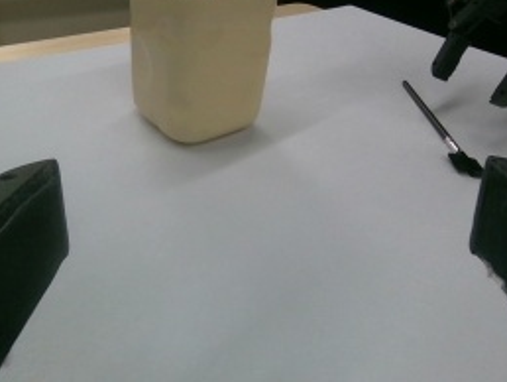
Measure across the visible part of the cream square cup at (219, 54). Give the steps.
Physical size ≈ 9.7 cm
Edge pixels: (132, 54), (268, 54)
Size in the image = 268 - 132 = 136 px
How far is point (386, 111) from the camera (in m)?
0.393
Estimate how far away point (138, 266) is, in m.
0.217
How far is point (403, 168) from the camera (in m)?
0.316
